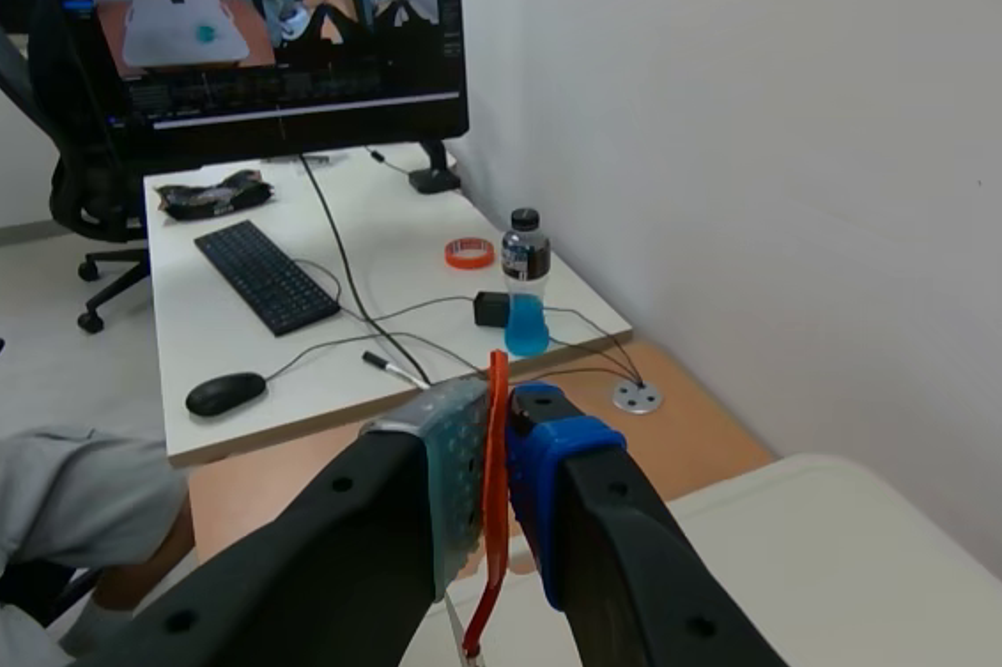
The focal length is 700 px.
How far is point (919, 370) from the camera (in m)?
0.68
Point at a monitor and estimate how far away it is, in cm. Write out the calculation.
Position in the image: (209, 66)
Opposite edges: (84, 69), (464, 69)
Size in pixels = 464 − 84 = 380 px
Physical size ≈ 60.3 cm
Distance from the camera = focal length × physical size ÷ size in pixels = 700 × 60.3 ÷ 380 = 111.1 cm
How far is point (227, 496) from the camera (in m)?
0.85
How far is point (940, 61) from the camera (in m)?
0.57
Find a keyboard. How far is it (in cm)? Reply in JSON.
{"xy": [280, 292], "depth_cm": 117.0}
